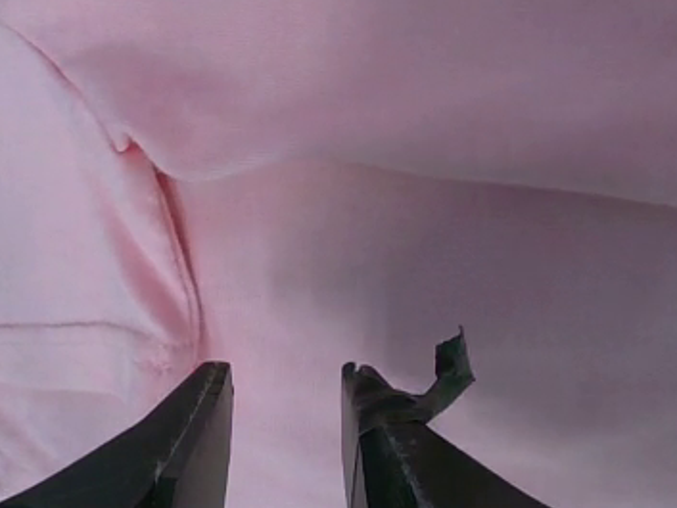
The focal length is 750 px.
(1) Guess how far the surface at (549, 326) is from the lens. [centimeters]
Solution: Approximately 12.8 centimeters.
(2) So which is further, the surface at (62, 100) or the surface at (419, 142)?
Solution: The surface at (62, 100), by depth.
(3) Taking depth into account, what's the distance between the surface at (284, 301) and the surface at (344, 207)? [centimeters]
Solution: About 3.1 centimeters, straight-line.
(4) How much farther from the camera is the surface at (284, 301) than the surface at (344, 207)? [centimeters]
Solution: 2.1 centimeters farther.
(5) Give the depth of the surface at (628, 307) relative to the camera. [centimeters]
Solution: About 11.9 centimeters from the camera.
